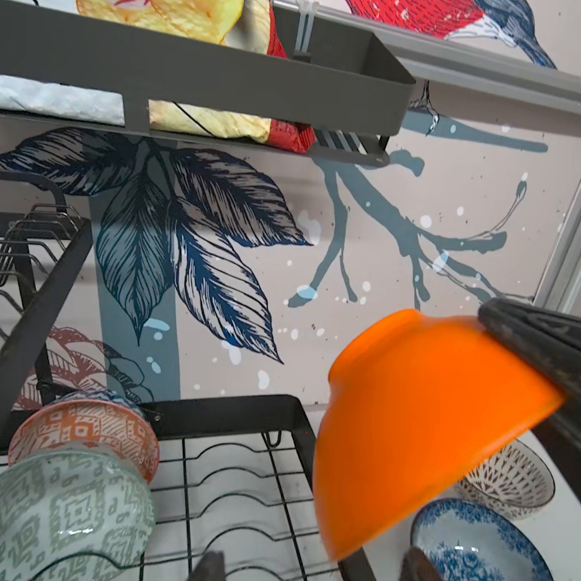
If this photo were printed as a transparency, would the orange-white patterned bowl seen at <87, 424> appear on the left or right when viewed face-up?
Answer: Left
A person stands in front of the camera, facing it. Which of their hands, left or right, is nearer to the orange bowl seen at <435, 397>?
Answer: Left
